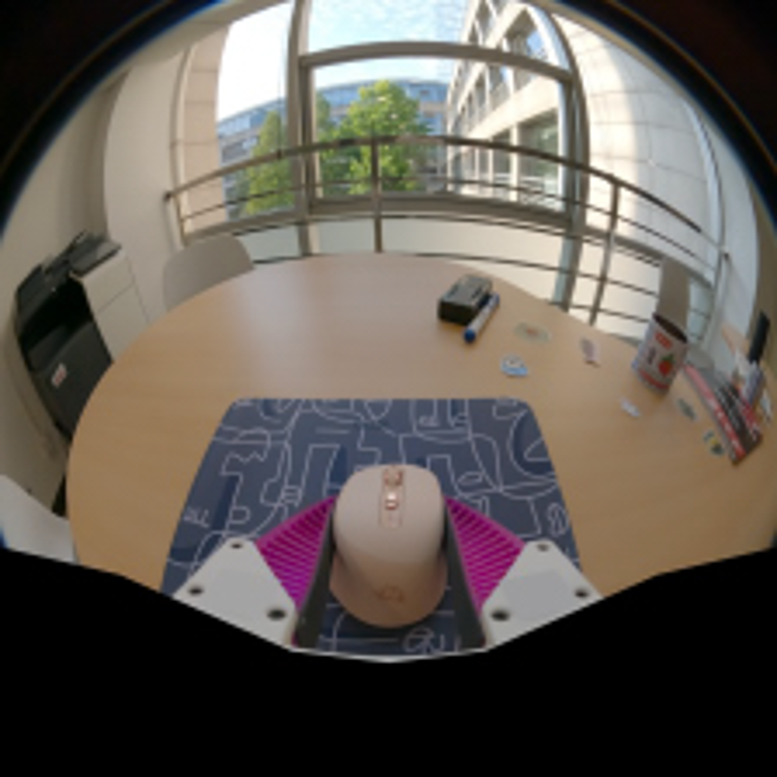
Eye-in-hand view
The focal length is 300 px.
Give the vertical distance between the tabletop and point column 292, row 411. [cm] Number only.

0.0

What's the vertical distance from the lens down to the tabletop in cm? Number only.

19.9

